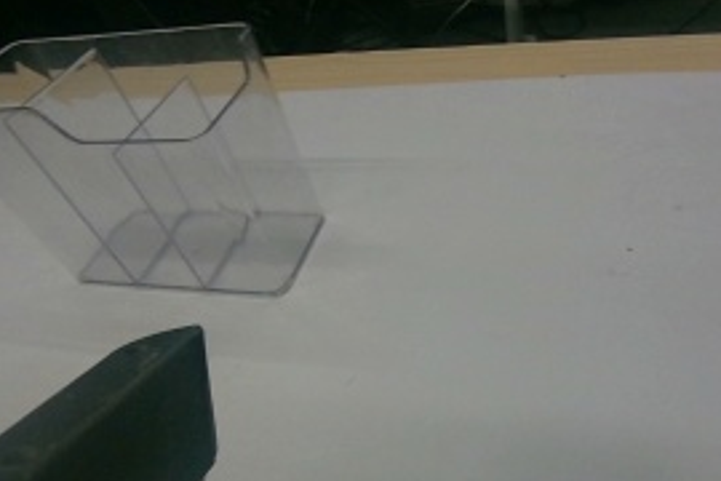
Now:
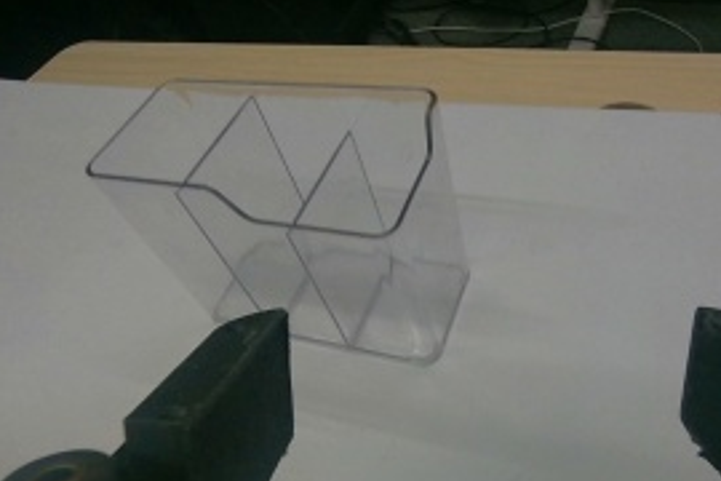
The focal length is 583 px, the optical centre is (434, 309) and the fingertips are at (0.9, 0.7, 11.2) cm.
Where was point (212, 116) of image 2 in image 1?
[54, 63]
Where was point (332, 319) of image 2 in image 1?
[190, 269]
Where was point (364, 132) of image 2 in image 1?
[201, 76]
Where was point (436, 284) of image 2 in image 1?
[290, 229]
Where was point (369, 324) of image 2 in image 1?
[226, 270]
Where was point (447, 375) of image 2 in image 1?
[297, 304]
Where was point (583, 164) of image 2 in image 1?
[436, 124]
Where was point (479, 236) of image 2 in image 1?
[337, 189]
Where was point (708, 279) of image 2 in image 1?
[536, 204]
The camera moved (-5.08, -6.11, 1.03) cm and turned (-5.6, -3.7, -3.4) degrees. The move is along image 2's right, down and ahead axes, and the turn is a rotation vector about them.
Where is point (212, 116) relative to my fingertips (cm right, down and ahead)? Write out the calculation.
In image 1: (54, 63)
Lens distortion: small
Corrected for the turn = (54, 63) rotated by (5.6, 3.7, 3.4) degrees = (106, -18)
Shift in y = -18 − 116 = -134 px
Pixels from centre = -18 − 309 = -327 px
Depth = (focal length × move down − pixels from centre × move ahead) / shift = (583 × (-6.11) − (-327) × 1.03) / (-134) = (-3562.13 − (-336.81)) / (-134) = -3225.32 / (-134) = 24.1 cm
Right of the camera = (x − centre x) × depth / focal length = (212 − 434) × 24.1 / 583 = -9.2 cm
Down from the camera = (y − centre y) × depth / focal length = (116 − 309) × 24.1 / 583 = -8.0 cm
Offset = (right, down, depth) − fingertips = (-9.2, -8.0, 24.1) − (0.9, 0.7, 11.2) = (-10.1, -8.7, 12.9) cm
Would closing now pinch that exact spot? no
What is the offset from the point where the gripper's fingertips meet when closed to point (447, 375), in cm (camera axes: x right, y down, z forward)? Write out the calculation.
In image 1: (297, 304)
Lens distortion: small
Corrected for the turn = (297, 304) rotated by (5.6, 3.7, 3.4) degrees = (338, 240)
Shift in y = 240 − 375 = -135 px
Pixels from centre = 240 − 309 = -69 px
Depth = (focal length × move down − pixels from centre × move ahead) / shift = (583 × (-6.11) − (-69) × 1.03) / (-135) = (-3562.13 − (-71.07)) / (-135) = -3491.06 / (-135) = 25.9 cm
Right of the camera = (x − centre x) × depth / focal length = (447 − 434) × 25.9 / 583 = 0.6 cm
Down from the camera = (y − centre y) × depth / focal length = (375 − 309) × 25.9 / 583 = 2.9 cm
Offset = (right, down, depth) − fingertips = (0.6, 2.9, 25.9) − (0.9, 0.7, 11.2) = (-0.3, 2.2, 14.7) cm
Would closing now pinch that exact spot? no
